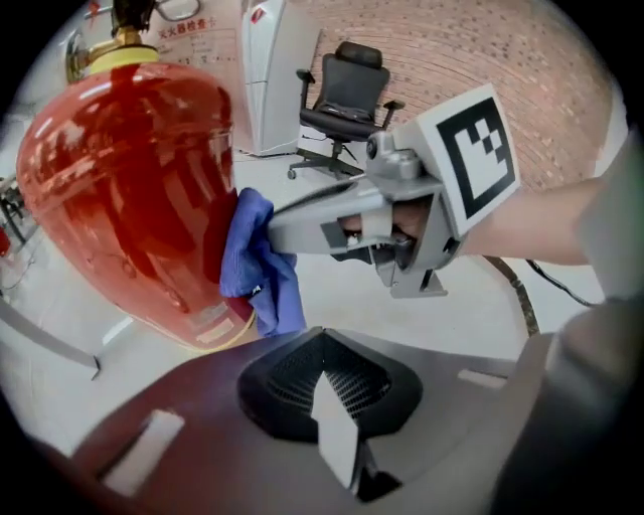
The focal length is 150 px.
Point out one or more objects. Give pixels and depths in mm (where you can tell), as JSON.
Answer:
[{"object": "cloth", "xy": [264, 265], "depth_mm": 134}, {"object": "office chair", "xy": [347, 102]}, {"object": "extinguisher", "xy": [132, 192]}]

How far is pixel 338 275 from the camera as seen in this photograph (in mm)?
505

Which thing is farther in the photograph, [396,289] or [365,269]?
[365,269]

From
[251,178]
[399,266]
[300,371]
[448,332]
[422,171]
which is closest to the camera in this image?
[300,371]

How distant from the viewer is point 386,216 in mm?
105

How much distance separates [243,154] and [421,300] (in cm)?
181.1

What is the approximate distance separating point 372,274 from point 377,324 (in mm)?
189

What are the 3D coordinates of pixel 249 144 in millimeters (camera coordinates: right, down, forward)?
(-684, -1060, 1191)

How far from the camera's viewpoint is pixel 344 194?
111 mm

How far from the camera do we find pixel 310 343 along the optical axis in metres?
0.072

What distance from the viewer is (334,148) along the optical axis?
923 millimetres

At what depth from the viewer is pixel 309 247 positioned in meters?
0.121

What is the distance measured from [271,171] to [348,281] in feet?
3.302

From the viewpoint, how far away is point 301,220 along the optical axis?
11.2 centimetres

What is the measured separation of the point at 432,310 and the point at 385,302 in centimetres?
21.0

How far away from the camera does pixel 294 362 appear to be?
0.198ft

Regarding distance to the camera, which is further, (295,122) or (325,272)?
(295,122)

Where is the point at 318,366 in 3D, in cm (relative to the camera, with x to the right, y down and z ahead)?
(-0.1, 6.7, 7.9)
